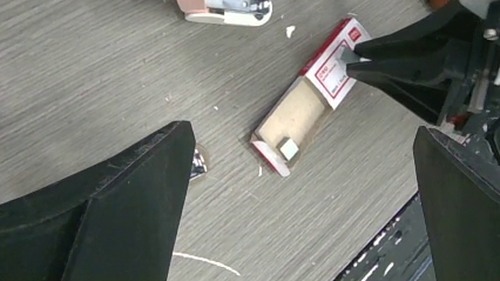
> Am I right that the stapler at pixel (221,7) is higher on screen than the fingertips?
Yes.
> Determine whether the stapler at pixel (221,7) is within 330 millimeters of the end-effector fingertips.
Yes.
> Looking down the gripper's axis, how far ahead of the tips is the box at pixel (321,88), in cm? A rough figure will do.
14
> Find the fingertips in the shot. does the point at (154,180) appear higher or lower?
Lower.
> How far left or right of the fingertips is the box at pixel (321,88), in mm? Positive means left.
-11
